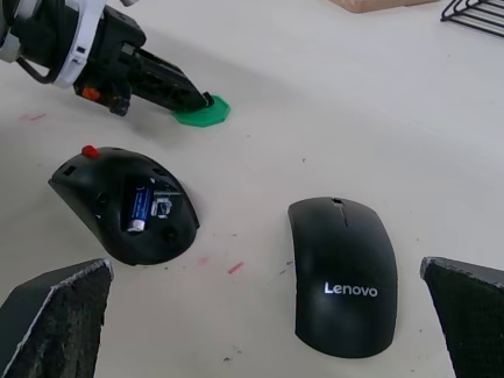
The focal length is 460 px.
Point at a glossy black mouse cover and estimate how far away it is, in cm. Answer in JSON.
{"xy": [346, 265], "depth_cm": 23.4}
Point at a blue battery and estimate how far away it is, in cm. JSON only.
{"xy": [142, 201], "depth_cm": 26.0}
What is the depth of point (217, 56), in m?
0.46
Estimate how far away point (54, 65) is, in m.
0.30
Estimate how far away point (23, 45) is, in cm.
28.5
